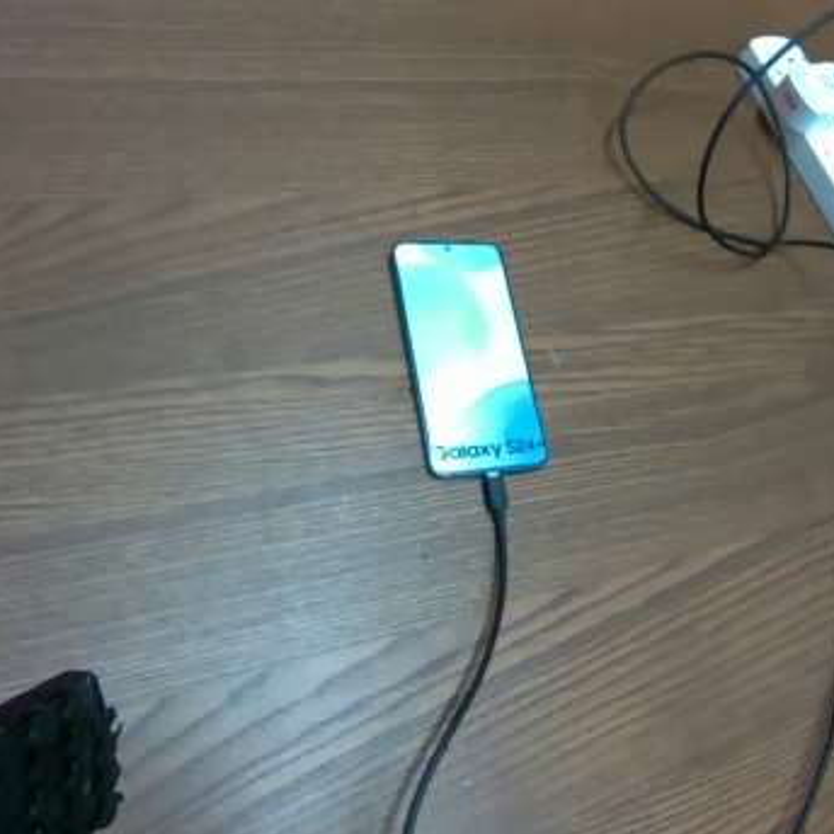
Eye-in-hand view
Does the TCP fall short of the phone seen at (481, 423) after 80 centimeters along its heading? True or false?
false
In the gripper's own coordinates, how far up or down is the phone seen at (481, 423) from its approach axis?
down by 12.9 centimeters
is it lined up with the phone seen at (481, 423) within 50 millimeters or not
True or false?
false
